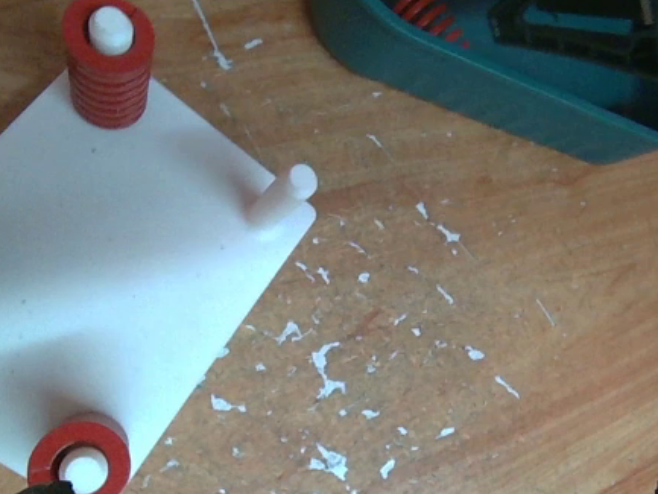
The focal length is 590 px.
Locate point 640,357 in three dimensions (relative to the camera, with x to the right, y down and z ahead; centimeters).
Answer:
(19.4, 6.8, 35.3)

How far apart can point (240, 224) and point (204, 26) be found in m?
0.10

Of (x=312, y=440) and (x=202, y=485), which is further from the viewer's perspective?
(x=312, y=440)

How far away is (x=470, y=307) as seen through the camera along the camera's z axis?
1.040 feet

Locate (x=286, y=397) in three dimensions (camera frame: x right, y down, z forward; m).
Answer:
(-0.020, 0.070, 0.272)

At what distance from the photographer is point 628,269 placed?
1.189 ft

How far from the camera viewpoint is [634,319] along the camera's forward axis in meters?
0.36

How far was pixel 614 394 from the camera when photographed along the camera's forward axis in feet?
1.12

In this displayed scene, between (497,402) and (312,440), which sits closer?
(312,440)

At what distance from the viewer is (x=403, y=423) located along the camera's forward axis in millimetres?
290

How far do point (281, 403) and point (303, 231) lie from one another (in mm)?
80

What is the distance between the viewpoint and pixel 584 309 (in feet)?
1.13

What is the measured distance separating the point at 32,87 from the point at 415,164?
0.18 m

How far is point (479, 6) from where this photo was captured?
35.5 centimetres

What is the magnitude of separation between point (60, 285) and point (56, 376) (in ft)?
0.12

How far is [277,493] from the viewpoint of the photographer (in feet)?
0.86
